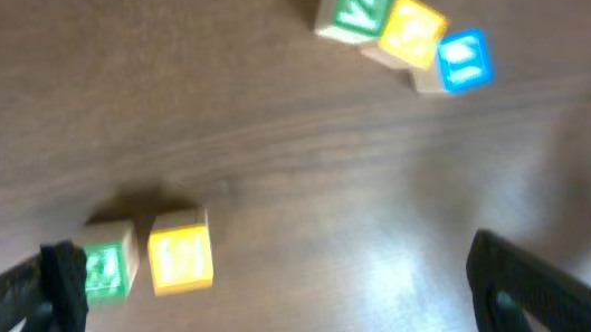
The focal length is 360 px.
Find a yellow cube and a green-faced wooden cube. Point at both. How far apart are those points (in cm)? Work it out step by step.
Yellow cube: pixel (417, 25), depth ≈ 19.9 cm
Green-faced wooden cube: pixel (106, 242), depth ≈ 19.0 cm
Difference across the image ≈ 20.4 cm
Depth difference = 19.9 − 19.0 = 0.9 cm
Straight-line distance = √(difference across the image² + depth difference²) = √(20.4² + 0.9²) = 20.4 cm
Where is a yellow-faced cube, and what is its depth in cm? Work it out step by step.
Pixel: (179, 240)
Opposite edges: (174, 213), (186, 290)
Size in the image = √((186 − 174)² + (290 − 213)²) = 78 px
Real size ≈ 4.2 cm
Depth = focal length × real size ÷ size in the image = 360 × 4.2 ÷ 78 = 19.4 cm
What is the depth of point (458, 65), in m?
0.21
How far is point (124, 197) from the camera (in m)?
0.21
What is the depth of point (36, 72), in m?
0.20
